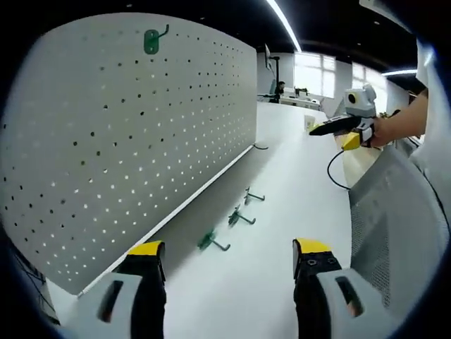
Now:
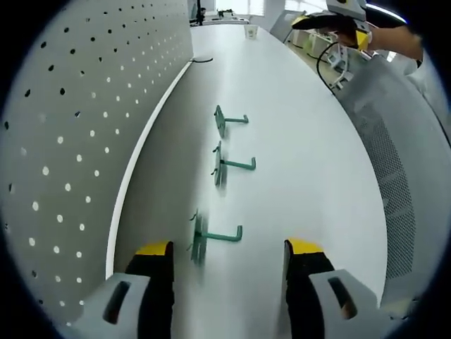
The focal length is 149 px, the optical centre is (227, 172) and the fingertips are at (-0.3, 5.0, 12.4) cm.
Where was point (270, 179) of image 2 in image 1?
[258, 232]
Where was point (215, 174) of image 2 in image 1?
[230, 217]
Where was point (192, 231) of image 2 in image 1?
[205, 234]
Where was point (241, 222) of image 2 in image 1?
[231, 243]
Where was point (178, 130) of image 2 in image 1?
[222, 191]
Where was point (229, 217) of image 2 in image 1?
[227, 238]
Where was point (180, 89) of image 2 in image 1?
[232, 171]
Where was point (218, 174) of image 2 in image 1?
[231, 218]
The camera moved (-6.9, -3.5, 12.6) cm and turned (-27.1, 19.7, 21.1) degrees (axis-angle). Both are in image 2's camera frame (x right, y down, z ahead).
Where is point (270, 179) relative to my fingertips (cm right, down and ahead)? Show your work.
In image 1: (258, 232)
Lens distortion: small
Corrected for the turn = (258, 232) rotated by (27.1, -19.7, -21.1) degrees = (212, 154)
Parallax in x = 212 − 270 = -58 px
Pixels from centre = 212 − 227 = -15 px
Depth = (focal length × move right − pixels from centre × move ahead) ÷ parallax = (149 × (-6.9) − (-15) × 12.6) ÷ (-58) = (-1028.1 − (-189)) ÷ (-58) = -839.1 ÷ (-58) = 14.5 cm
Right of the camera = (x − centre x) × depth ÷ focal length = (270 − 227) × 14.5 ÷ 149 = 4.2 cm
Down from the camera = (y − centre y) × depth ÷ focal length = (179 − 172) × 14.5 ÷ 149 = 0.7 cm
From the fingertips = (right, down, depth) − fingertips = (4.2, 0.7, 14.5) − (-0.3, 5.0, 12.4) = (4.5, -4.3, 2.1) cm
Would closing now pinch that exact spot? no
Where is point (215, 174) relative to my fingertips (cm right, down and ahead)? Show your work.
In image 1: (230, 217)
Lens distortion: small
Corrected for the turn = (230, 217) rotated by (27.1, -19.7, -21.1) degrees = (181, 152)
Parallax in x = 181 − 215 = -34 px
Pixels from centre = 181 − 227 = -46 px
Depth = (focal length × move right − pixels from centre × move ahead) ÷ parallax = (149 × (-6.9) − (-46) × 12.6) ÷ (-34) = (-1028.1 − (-579.6)) ÷ (-34) = -448.5 ÷ (-34) = 13.2 cm
Right of the camera = (x − centre x) × depth ÷ focal length = (215 − 227) × 13.2 ÷ 149 = -1.1 cm
Down from the camera = (y − centre y) × depth ÷ focal length = (174 − 172) × 13.2 ÷ 149 = 0.2 cm
From the fingertips = (right, down, depth) − fingertips = (-1.1, 0.2, 13.2) − (-0.3, 5.0, 12.4) = (-0.8, -4.8, 0.8) cm
Would closing now pinch that exact spot? no
